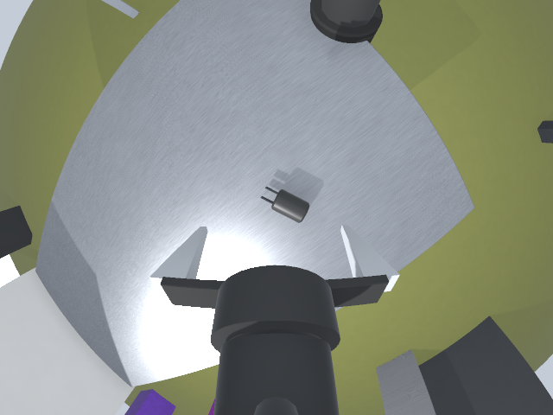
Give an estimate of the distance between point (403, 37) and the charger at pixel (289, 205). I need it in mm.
About 1205 millimeters.
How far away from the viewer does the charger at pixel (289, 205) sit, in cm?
About 25.4 centimeters.
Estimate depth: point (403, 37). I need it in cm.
About 82.1 centimeters.
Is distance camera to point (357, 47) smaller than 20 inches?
Yes.
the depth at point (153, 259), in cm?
About 33.6 centimeters.
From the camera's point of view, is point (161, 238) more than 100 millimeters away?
Yes.
